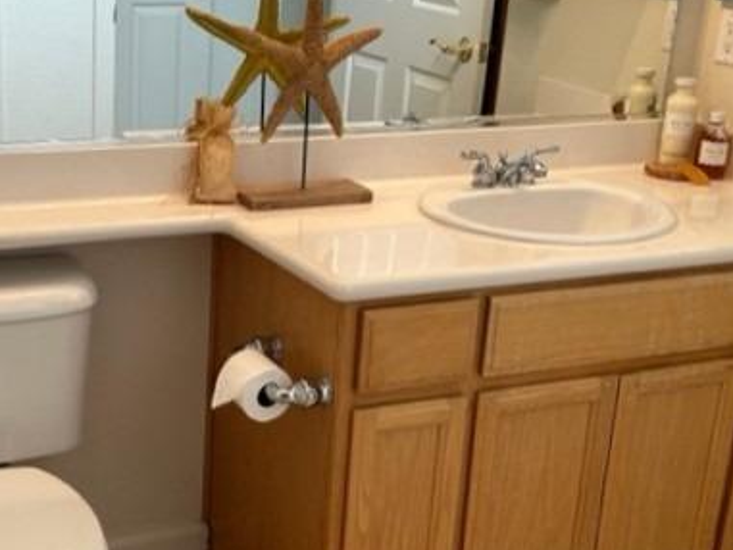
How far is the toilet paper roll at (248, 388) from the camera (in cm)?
209.6
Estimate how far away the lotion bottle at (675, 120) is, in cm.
277.1
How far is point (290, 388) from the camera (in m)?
2.079
